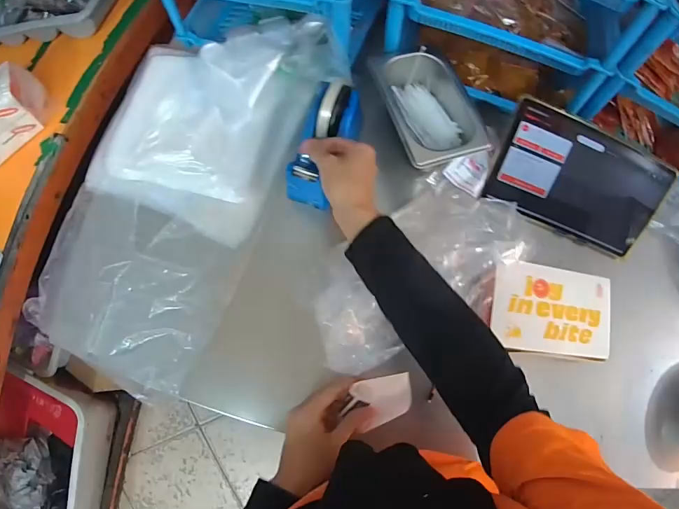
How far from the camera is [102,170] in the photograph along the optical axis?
1.924 feet

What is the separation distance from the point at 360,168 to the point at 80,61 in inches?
23.99

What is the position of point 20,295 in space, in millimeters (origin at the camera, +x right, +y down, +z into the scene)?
(-569, 70, 613)

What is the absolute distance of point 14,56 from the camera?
0.680 meters

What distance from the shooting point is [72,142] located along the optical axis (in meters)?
0.639

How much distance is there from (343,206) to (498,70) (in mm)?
367

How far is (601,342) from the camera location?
46.0 cm

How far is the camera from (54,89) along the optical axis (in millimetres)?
630

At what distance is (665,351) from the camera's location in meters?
0.517

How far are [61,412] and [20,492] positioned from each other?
339mm

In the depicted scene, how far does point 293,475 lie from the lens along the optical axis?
414 mm

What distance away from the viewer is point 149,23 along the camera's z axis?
732 mm

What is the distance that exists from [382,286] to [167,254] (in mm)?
301

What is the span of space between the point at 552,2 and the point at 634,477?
68.9cm

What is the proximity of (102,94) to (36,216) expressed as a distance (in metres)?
0.259

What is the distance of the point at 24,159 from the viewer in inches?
24.55

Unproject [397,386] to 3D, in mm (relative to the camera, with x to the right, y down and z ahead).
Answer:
(63, 142, 449)

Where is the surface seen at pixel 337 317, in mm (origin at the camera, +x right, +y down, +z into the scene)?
(-2, 74, 505)
